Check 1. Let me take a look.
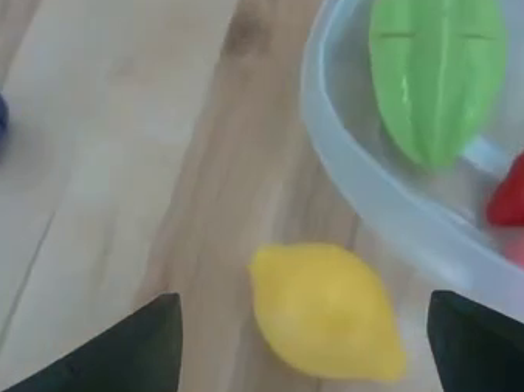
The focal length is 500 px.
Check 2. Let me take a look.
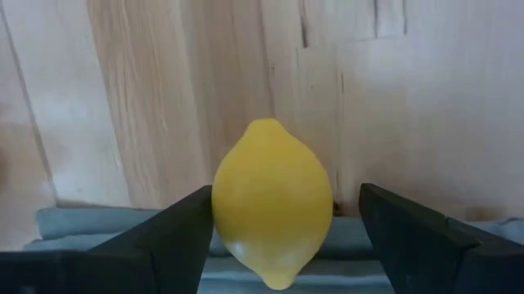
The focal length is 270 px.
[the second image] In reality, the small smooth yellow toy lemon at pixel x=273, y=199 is 4.7 cm wide.
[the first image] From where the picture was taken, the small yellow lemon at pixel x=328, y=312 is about 16.2 cm away.
